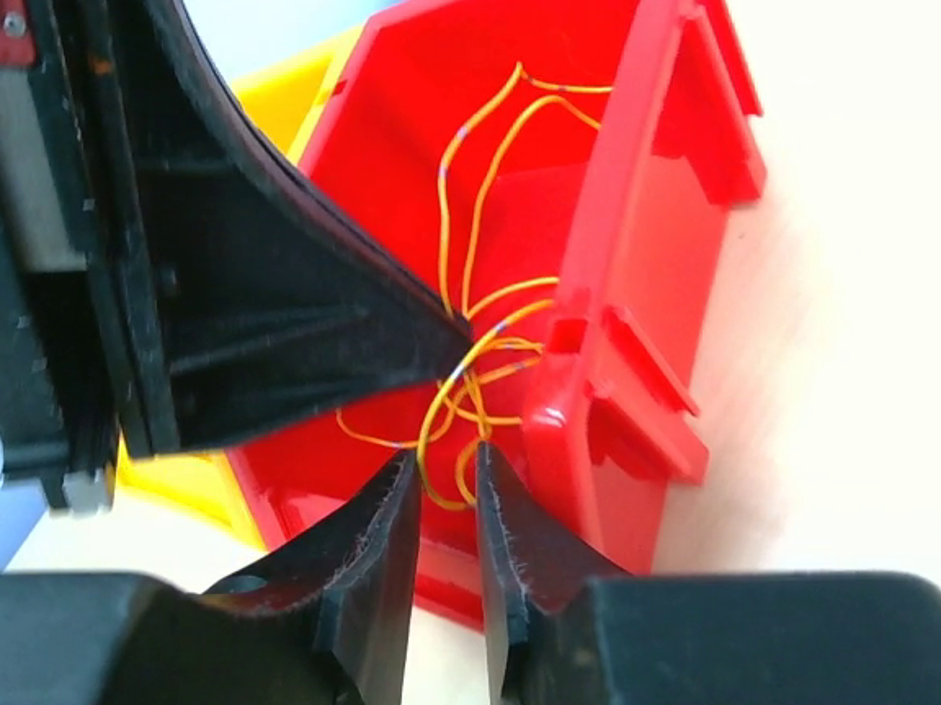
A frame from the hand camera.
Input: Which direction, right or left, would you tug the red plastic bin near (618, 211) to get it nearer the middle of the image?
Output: Left
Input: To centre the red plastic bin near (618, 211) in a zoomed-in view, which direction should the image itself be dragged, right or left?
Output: Left
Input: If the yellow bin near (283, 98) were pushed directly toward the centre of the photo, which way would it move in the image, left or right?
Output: Right
